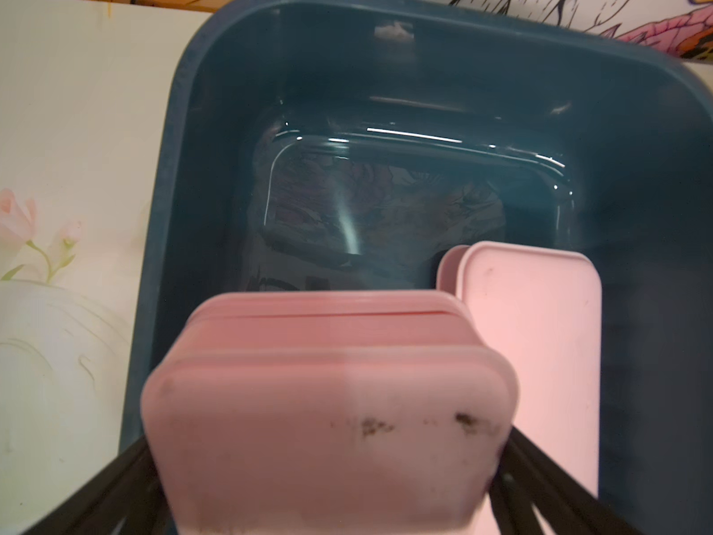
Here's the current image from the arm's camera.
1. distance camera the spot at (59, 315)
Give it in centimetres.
It's about 15.7 centimetres away.
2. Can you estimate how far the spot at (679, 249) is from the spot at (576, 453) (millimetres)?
Somewhere around 113 millimetres.
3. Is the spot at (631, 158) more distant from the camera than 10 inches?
no
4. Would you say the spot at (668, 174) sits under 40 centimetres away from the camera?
yes
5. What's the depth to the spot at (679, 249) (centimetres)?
Approximately 16.4 centimetres.
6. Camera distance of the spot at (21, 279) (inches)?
I'd say 6.1 inches.
